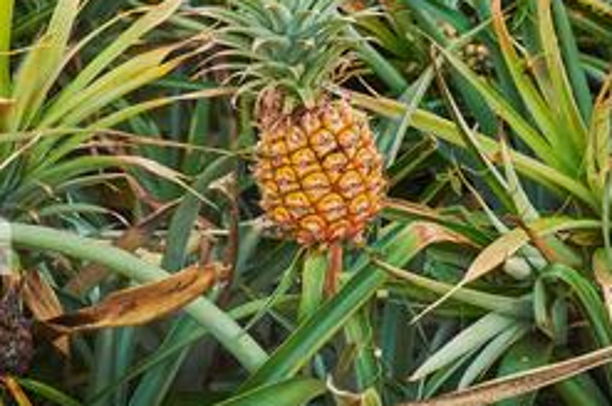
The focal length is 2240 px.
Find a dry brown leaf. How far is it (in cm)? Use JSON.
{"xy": [139, 303], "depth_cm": 200.2}
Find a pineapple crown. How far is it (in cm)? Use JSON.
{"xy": [281, 11], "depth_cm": 197.4}
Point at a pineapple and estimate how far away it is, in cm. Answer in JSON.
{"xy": [298, 87], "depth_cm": 200.6}
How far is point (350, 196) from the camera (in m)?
2.028
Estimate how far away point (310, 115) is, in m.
2.016
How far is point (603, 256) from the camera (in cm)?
213.5
